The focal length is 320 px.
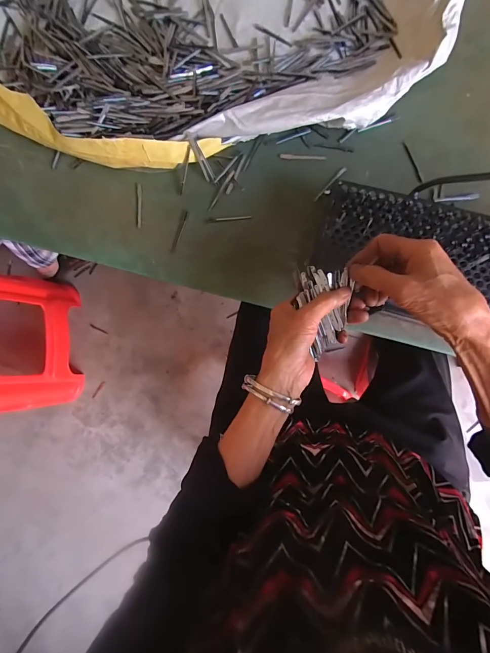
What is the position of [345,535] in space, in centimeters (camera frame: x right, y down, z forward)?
(8.2, 17.0, 25.9)

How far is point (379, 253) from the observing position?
32.9 cm

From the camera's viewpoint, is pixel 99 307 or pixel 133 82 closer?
pixel 133 82

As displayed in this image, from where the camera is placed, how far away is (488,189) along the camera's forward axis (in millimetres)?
472

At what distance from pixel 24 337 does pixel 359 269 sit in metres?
1.14

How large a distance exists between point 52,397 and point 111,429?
0.21m

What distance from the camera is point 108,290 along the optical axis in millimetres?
1063

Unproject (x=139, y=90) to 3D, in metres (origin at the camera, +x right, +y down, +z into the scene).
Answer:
(-0.156, -0.349, 0.470)

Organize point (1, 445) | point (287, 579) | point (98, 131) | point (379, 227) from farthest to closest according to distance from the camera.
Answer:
1. point (1, 445)
2. point (98, 131)
3. point (379, 227)
4. point (287, 579)

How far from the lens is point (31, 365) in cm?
111.2

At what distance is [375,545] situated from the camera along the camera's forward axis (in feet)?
0.82

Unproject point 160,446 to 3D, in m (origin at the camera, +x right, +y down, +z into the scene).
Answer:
(-0.281, 0.396, 1.051)

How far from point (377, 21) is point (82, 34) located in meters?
0.45

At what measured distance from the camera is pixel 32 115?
0.44m

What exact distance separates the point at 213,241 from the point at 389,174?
277 mm

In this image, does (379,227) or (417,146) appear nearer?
(379,227)

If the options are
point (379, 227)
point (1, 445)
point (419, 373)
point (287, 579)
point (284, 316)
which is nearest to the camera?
point (287, 579)

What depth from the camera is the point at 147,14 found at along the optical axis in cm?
49.3

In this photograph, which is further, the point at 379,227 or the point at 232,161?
the point at 232,161

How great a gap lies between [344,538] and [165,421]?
0.88m

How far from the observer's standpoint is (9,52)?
480 millimetres

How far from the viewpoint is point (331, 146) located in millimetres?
474

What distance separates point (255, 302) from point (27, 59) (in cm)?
48.2
